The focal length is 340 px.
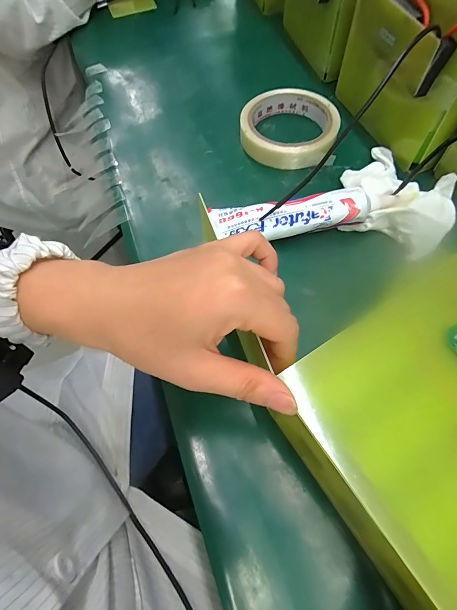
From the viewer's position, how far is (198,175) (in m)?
0.341

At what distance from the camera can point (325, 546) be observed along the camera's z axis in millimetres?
196

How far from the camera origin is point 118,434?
38.7 centimetres

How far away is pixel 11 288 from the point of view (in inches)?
6.71

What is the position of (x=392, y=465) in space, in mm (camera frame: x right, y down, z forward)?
(74, 72, 151)

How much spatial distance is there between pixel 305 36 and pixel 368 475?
47.1 cm

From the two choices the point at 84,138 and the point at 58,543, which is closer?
the point at 58,543

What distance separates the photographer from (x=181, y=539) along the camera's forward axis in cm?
34.4

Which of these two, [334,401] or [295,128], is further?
[295,128]

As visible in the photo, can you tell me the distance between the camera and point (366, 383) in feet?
0.546

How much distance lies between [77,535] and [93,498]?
1.13 inches

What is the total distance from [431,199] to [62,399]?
43.2cm

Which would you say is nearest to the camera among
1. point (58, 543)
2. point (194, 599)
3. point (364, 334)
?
point (364, 334)

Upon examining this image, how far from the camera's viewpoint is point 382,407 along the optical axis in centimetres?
16.2

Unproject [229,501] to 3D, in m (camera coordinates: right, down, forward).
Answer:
(0.001, 0.121, 0.207)

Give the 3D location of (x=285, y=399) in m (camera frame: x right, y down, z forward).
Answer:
(0.027, 0.045, 0.160)

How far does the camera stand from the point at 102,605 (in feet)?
0.807

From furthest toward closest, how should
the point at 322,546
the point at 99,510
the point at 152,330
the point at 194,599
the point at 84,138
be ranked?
1. the point at 84,138
2. the point at 194,599
3. the point at 99,510
4. the point at 322,546
5. the point at 152,330

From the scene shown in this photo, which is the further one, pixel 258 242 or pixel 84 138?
pixel 84 138

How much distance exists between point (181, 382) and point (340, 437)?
7.9 cm

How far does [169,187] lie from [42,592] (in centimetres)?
31.3

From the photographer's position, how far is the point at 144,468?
1.388ft

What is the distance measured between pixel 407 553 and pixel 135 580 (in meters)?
0.270
